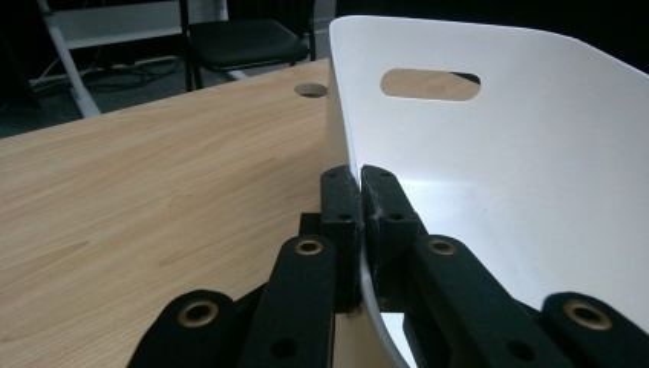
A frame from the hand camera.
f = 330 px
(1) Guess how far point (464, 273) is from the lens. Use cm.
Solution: 6.4
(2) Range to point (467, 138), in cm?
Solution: 29.5
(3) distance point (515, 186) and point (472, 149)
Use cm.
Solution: 4.8
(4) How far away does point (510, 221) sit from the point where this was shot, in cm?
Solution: 28.1
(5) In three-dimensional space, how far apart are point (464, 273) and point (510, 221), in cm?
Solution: 25.4
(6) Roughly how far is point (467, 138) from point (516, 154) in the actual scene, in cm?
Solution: 4.2
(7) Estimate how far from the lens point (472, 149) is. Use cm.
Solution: 30.0
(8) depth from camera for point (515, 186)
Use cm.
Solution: 28.6
